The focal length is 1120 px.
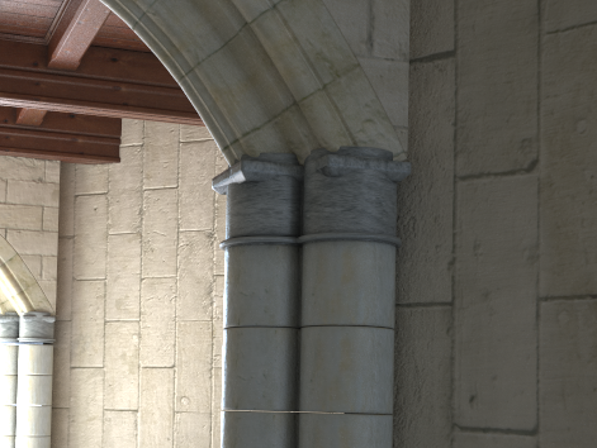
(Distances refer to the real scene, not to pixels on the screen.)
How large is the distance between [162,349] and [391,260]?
5.44 metres

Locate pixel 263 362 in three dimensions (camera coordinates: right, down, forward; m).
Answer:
(-0.10, 0.38, 3.04)

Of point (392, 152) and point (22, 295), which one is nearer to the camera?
point (392, 152)

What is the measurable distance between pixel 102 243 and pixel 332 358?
5910 millimetres

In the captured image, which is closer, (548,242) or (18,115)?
(548,242)

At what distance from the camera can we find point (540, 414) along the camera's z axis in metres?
2.83

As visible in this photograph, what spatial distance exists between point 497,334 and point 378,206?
0.46 metres

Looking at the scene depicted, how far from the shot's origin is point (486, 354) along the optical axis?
295 centimetres

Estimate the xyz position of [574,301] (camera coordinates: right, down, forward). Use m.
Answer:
(0.68, 0.19, 2.82)

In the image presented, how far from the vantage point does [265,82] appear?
3.10 meters

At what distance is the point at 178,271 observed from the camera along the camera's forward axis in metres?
8.34

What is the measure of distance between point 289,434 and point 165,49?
43.6 inches

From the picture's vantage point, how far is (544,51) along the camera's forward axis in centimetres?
298

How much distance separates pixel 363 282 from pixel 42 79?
4.55m

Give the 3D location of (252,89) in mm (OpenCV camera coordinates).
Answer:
(-127, -366, 3150)

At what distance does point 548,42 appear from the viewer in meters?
2.98

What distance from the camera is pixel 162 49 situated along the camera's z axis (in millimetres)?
3150

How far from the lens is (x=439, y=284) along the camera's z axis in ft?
10.1

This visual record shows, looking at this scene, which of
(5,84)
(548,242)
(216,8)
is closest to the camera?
(548,242)

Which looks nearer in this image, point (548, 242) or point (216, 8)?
point (548, 242)

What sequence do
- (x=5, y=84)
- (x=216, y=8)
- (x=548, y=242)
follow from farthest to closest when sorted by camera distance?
(x=5, y=84) > (x=216, y=8) > (x=548, y=242)

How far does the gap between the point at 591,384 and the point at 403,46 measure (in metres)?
1.06

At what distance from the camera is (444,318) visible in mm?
3050
